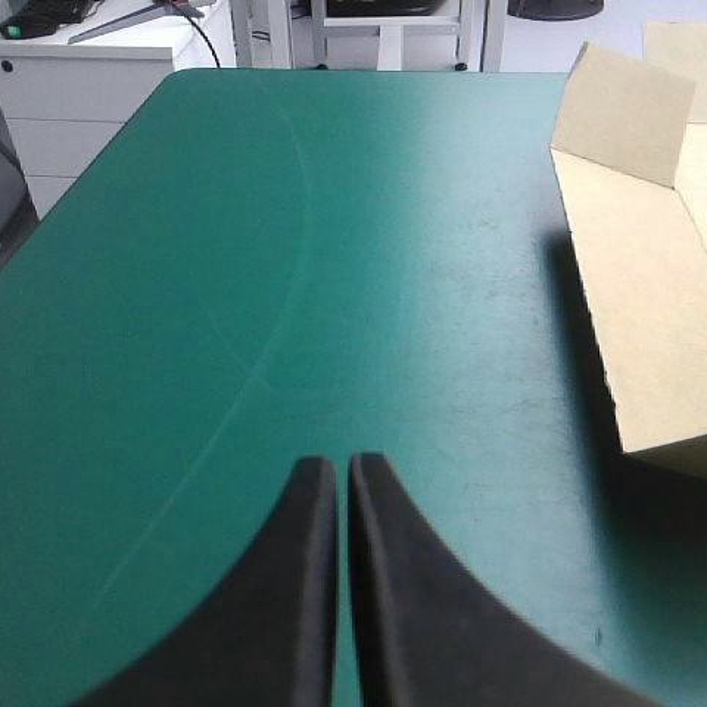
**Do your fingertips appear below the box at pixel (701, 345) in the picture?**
Yes.

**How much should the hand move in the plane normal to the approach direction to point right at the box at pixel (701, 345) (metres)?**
Right by 0.183 meters / down by 0.071 meters.

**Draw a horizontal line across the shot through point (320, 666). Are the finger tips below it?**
No.

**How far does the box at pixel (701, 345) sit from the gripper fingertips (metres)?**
0.306 meters.

